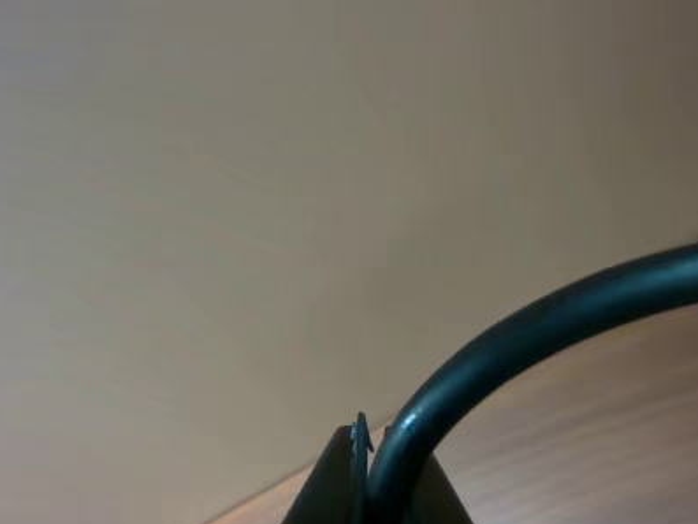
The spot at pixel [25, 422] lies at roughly 64 cm from the camera.
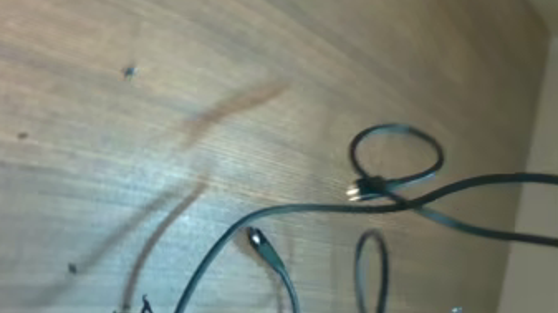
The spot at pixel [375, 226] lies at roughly 56 cm from the camera.
